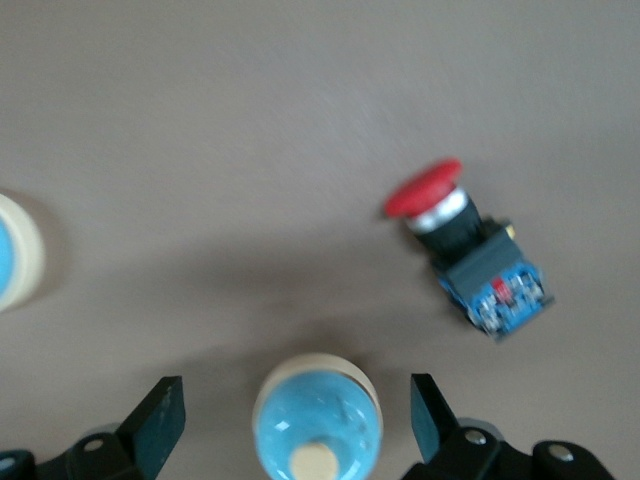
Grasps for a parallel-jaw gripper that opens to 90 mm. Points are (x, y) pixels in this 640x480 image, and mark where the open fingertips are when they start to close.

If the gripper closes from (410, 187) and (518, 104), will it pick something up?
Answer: No

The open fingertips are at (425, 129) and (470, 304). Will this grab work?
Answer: No

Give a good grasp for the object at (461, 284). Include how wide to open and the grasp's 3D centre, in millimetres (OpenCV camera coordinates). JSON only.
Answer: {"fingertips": [[408, 283], [514, 205]], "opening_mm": 62, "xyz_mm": [66, 2, 184]}

